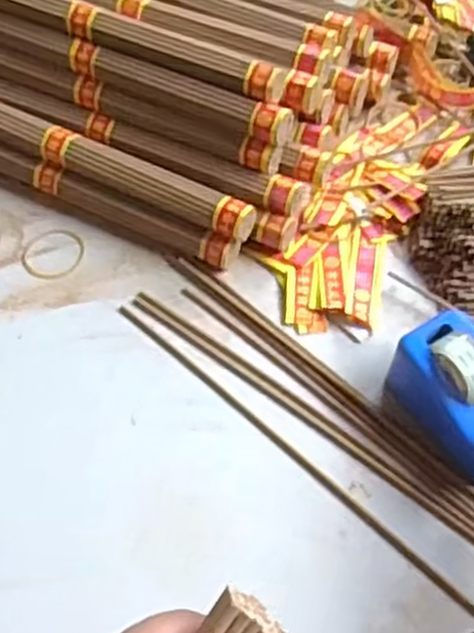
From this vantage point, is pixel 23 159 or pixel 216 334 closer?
pixel 216 334

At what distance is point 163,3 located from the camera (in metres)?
0.609

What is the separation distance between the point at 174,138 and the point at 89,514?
280mm

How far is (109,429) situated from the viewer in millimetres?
491

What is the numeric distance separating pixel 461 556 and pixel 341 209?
269 mm

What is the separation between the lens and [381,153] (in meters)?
0.619

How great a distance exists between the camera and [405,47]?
67.3 cm

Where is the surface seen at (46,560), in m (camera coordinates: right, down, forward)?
(-0.109, 0.142, 0.451)

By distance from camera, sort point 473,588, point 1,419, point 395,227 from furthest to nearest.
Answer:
point 395,227
point 1,419
point 473,588

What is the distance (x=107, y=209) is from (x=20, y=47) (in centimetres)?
16.2

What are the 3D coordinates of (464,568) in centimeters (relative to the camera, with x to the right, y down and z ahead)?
(13.3, 14.7, 43.4)

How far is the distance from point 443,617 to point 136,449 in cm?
20.8

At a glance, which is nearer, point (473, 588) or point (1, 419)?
point (473, 588)

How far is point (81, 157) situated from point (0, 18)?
0.148 m

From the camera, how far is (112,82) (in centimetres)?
58.1

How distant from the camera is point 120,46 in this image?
0.575 m

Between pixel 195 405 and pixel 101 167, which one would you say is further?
pixel 101 167

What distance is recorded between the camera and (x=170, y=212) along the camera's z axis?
0.573 m

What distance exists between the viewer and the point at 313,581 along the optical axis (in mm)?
437

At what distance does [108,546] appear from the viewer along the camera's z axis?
0.455 metres

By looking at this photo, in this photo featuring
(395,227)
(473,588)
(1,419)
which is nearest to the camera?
(473,588)

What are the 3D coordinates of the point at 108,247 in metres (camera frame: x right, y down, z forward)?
(-0.094, -0.050, 0.577)

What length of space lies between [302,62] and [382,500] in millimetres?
320
